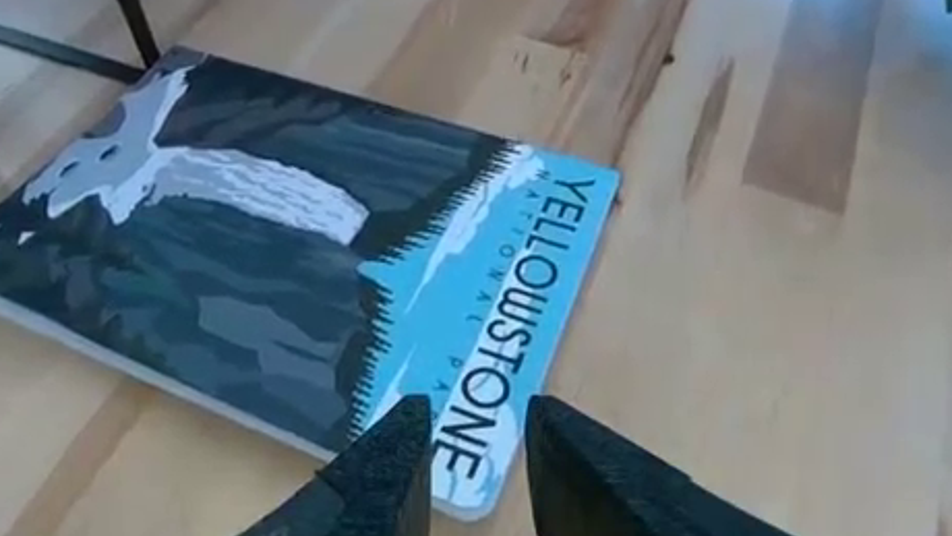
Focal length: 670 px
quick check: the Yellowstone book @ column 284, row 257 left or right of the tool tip Left.
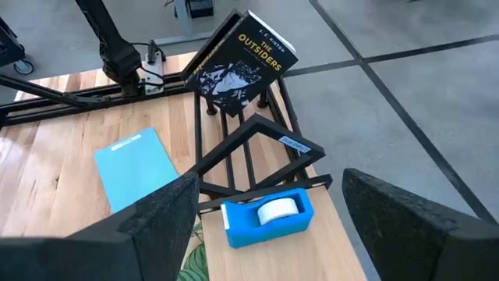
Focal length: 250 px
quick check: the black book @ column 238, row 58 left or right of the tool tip Left.
